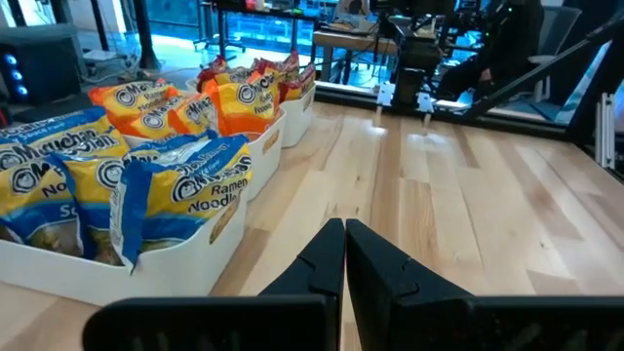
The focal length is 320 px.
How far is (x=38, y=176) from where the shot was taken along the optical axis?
0.761 ft

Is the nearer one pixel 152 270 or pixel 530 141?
pixel 152 270

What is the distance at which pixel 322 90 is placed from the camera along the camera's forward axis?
79.7 centimetres

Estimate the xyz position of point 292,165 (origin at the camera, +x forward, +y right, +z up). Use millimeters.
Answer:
(472, -34, 20)

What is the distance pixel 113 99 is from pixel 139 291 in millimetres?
254

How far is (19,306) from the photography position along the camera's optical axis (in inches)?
9.41

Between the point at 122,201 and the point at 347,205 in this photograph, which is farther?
the point at 347,205

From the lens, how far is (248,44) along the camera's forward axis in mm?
3499

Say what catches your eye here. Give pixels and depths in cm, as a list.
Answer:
- orange packets [226, 97]: 32.9 cm

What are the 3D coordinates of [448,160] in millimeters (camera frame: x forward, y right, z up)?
(539, 230, 31)

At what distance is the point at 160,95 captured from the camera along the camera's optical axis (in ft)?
1.349

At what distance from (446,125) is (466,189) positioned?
0.283 metres

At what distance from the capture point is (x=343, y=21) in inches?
98.63

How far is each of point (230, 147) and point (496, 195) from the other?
380 mm

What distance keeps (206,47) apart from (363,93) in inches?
143.16

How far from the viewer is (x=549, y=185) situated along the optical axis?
0.490 m

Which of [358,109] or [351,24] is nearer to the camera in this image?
[358,109]

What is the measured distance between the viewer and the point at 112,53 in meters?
3.395
